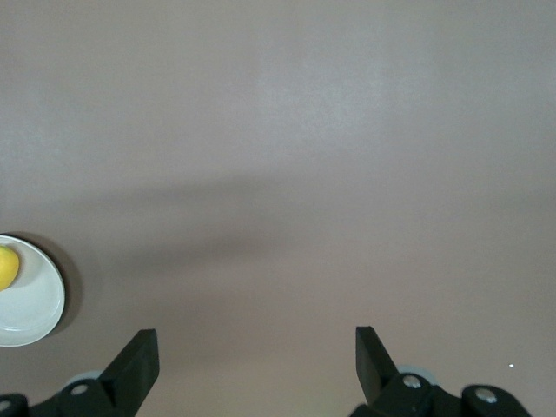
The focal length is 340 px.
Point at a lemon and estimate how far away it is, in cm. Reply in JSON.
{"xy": [5, 267], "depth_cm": 51.4}
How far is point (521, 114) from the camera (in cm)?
53.4
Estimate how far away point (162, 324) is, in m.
0.590
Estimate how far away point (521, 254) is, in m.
0.582
